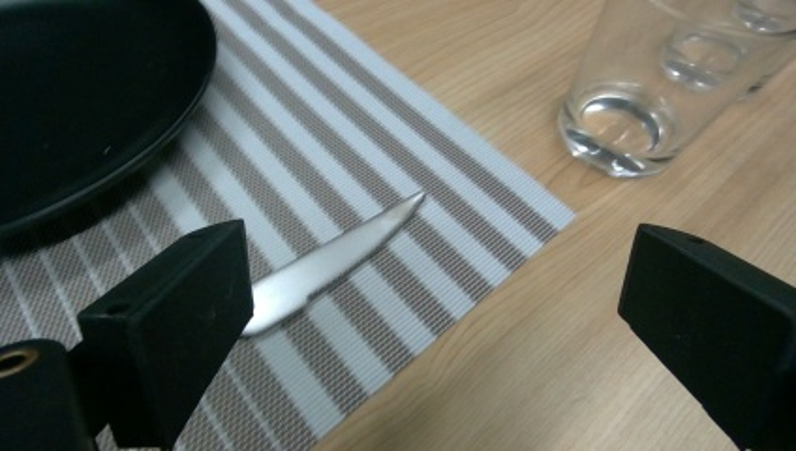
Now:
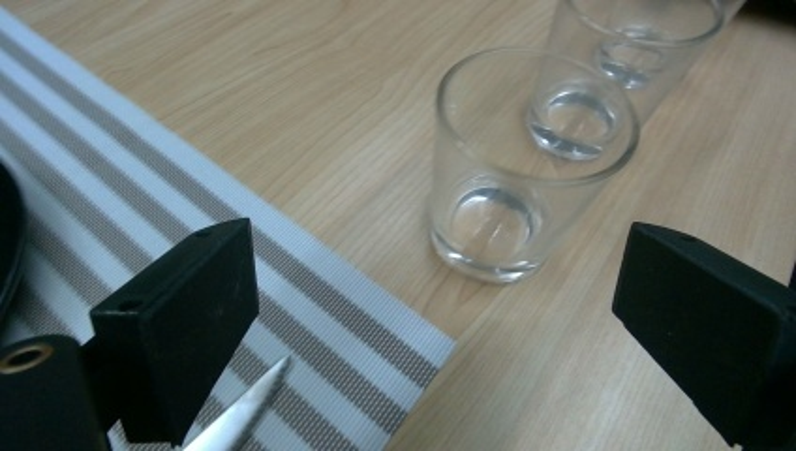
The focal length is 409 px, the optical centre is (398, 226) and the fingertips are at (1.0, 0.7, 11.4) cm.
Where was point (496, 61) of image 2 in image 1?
out of view
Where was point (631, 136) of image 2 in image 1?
out of view
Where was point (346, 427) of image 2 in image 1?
[471, 257]
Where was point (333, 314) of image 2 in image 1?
[464, 172]
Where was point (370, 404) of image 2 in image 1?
[494, 245]
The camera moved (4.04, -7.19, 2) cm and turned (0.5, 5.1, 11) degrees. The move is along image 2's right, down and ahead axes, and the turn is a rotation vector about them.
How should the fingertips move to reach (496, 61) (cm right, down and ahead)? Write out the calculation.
Same point in image 1: out of view, so can't triangulate
Depth by eye ≈ 17.0 cm
Right of the camera = (x − centre x) × depth / focal length = (496 − 398) × 17.0 / 409 = 4.1 cm
Down from the camera = (y − centre y) × depth / focal length = (61 − 226) × 17.0 / 409 = -6.9 cm
From the fingertips = (right, down, depth) − fingertips = (4.1, -6.9, 17.0) − (1.0, 0.7, 11.4) = (3.1, -7.6, 5.6) cm
Between the fingers? no
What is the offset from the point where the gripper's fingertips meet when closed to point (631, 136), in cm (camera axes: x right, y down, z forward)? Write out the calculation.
Same point in image 1: out of view, so can't triangulate
Depth by eye ≈ 14.2 cm
Right of the camera = (x − centre x) × depth / focal length = (631 − 398) × 14.2 / 409 = 8.1 cm
Down from the camera = (y − centre y) × depth / focal length = (136 − 226) × 14.2 / 409 = -3.1 cm
From the fingertips = (right, down, depth) − fingertips = (8.1, -3.1, 14.2) − (1.0, 0.7, 11.4) = (7.1, -3.8, 2.8) cm
Between the fingers? no
